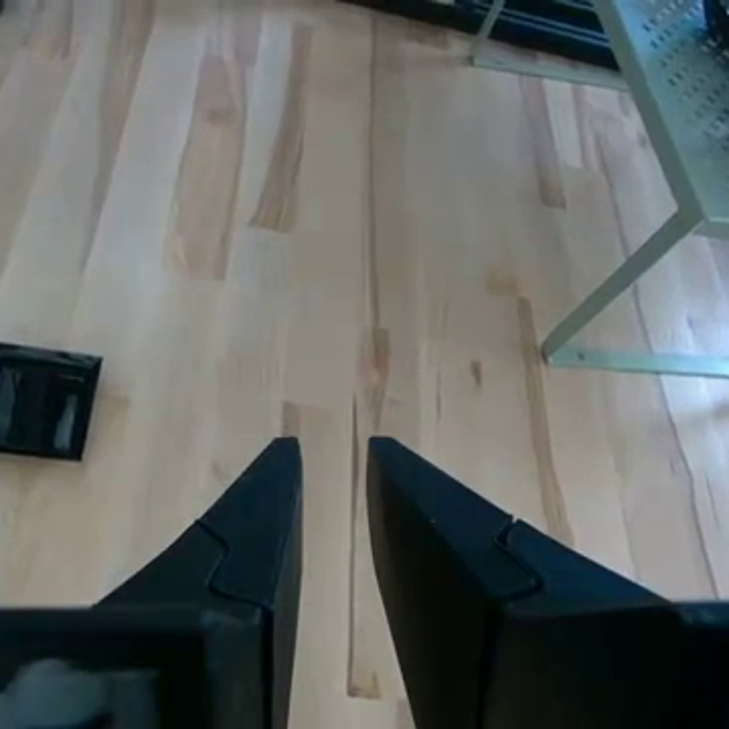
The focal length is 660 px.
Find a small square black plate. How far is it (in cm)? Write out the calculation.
Position in the image: (27, 418)
Edges: (22, 454), (37, 349)
Apparent span = √((37 - 22)² + (454 - 349)²) = 106 px
Physical span ≈ 5.9 cm
Distance from the camera = focal length × physical span / apparent span = 660 × 5.9 / 106 = 36.7 cm
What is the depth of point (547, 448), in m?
0.418
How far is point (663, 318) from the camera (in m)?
0.493
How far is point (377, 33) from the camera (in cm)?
58.8
